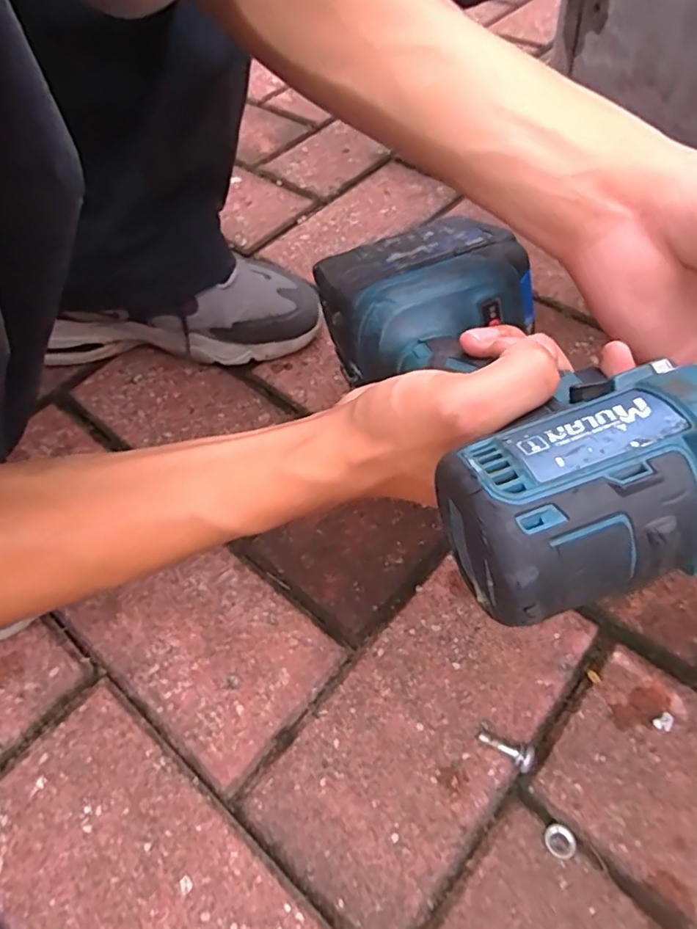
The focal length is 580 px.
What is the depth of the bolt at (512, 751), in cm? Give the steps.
Edge pixels: (480, 730), (530, 770)
Real size ≈ 3.6 cm
Size in pixels = √((530 - 480)² + (770 - 730)²) = 64 px
Depth = focal length · real size / size in pixels = 580 · 3.6 / 64 = 32.6 cm
